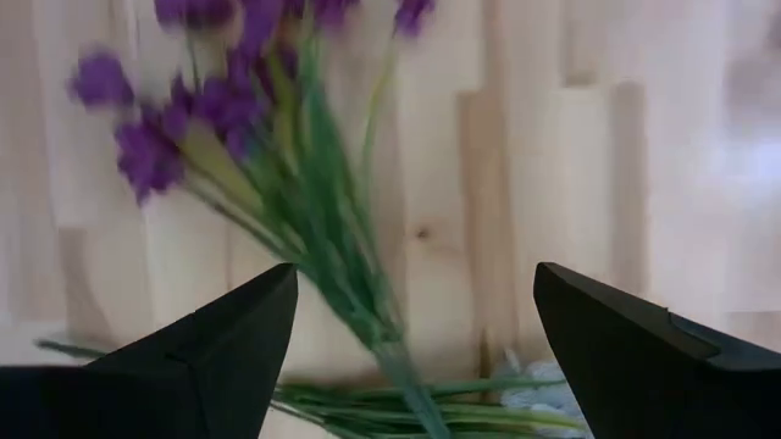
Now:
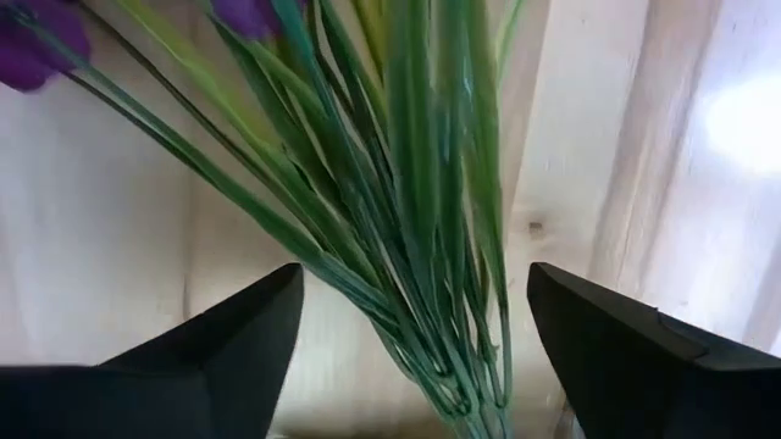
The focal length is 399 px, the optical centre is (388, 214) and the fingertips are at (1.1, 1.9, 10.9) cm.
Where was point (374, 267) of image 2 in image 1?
[316, 261]
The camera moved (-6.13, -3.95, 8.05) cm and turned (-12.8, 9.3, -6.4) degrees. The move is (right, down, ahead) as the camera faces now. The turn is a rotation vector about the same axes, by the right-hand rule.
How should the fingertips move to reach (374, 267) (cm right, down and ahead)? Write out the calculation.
Match in image 1: (316, 261)
Lens distortion: small
Corrected for the turn = (316, 261) rotated by (12.8, -9.3, 6.4) degrees = (246, 159)
Disparity in x = 246 − 374 = -128 px
Pixels from centre = 246 − 388 = -142 px
Depth = (focal length × move right − pixels from centre × move ahead) / disparity = (399 × (-6.13) − (-142) × 8.05) / (-128) = (-2445.87 − (-1143.1)) / (-128) = -1302.77 / (-128) = 10.2 cm
Right of the camera = (x − centre x) × depth / focal length = (374 − 388) × 10.2 / 399 = -0.4 cm
Down from the camera = (y − centre y) × depth / focal length = (267 − 214) × 10.2 / 399 = 1.4 cm
Offset = (right, down, depth) − fingertips = (-0.4, 1.4, 10.2) − (1.1, 1.9, 10.9) = (-1.5, -0.5, -0.7) cm
Between the fingers? yes
